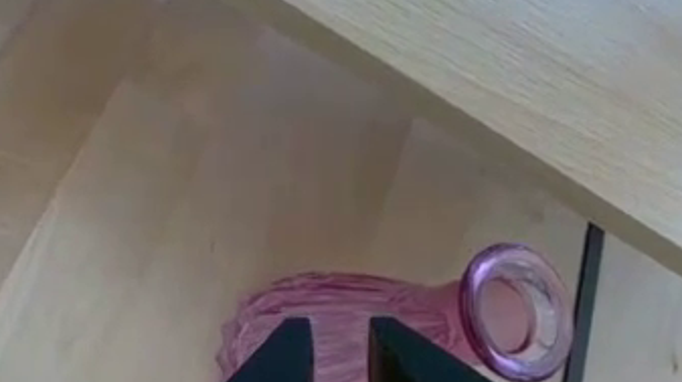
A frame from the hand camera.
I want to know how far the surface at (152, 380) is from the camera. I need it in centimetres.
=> I'd say 25.2 cm.
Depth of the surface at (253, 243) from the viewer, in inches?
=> Maybe 11.5 in.
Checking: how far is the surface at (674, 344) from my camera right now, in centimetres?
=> The camera is 40.3 cm from the surface at (674, 344).
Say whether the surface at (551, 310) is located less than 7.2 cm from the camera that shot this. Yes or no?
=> no
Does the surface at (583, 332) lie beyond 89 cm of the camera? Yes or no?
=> no
